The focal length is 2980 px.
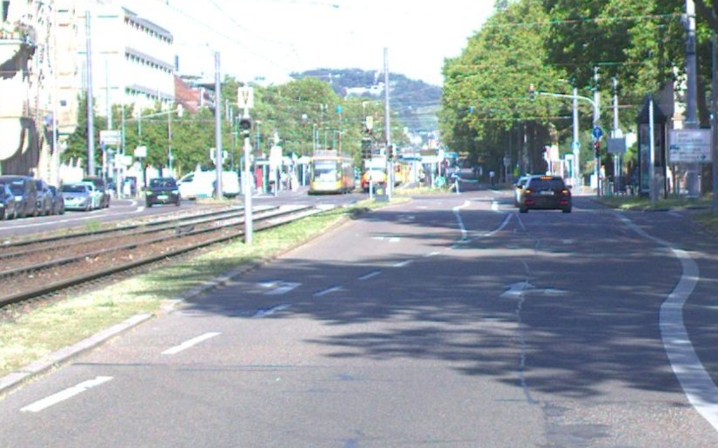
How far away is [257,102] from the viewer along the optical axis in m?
62.1

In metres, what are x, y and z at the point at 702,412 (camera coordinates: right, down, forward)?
(2.25, 1.23, 19.37)

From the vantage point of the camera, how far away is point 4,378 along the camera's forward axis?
21.1 m

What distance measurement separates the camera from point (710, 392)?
20.9 metres

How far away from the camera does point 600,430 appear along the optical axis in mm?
18033

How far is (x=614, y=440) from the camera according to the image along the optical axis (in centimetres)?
1737

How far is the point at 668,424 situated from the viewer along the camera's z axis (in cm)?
1837

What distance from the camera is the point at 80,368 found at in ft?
74.8

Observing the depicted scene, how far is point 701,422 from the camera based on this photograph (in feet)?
60.6

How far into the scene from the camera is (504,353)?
25229 millimetres
